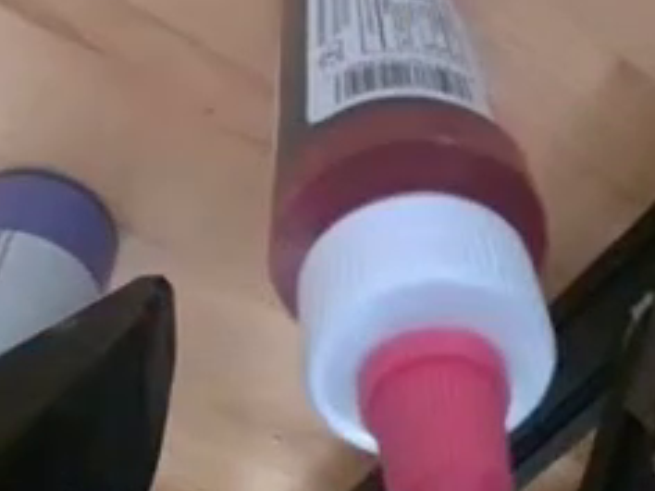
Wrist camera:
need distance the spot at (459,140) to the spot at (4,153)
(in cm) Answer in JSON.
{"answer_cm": 11.8}
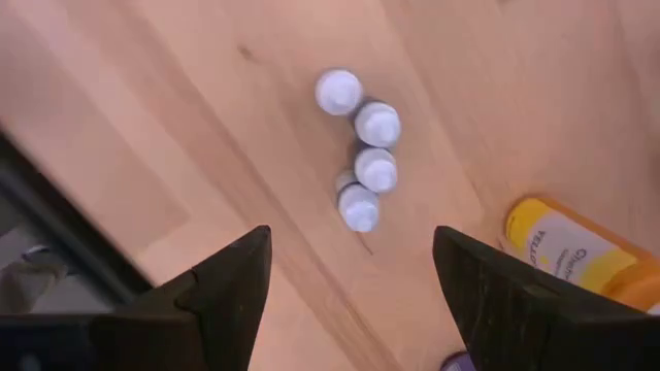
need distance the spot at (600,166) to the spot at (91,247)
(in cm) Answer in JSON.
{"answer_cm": 28.3}
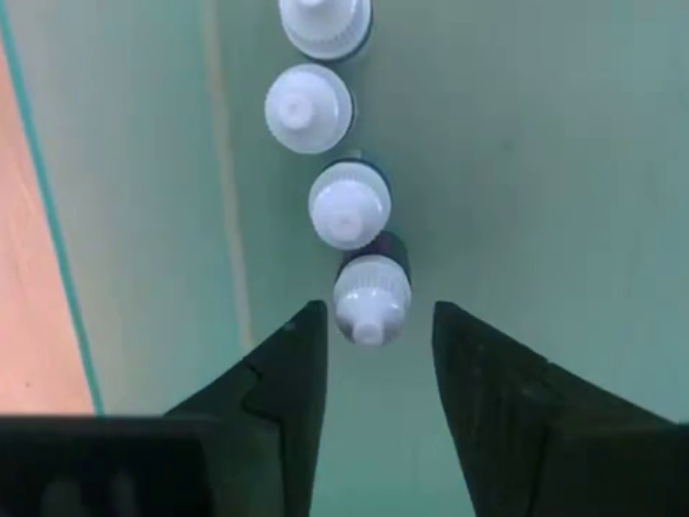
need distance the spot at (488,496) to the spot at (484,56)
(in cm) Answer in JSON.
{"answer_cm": 10.0}
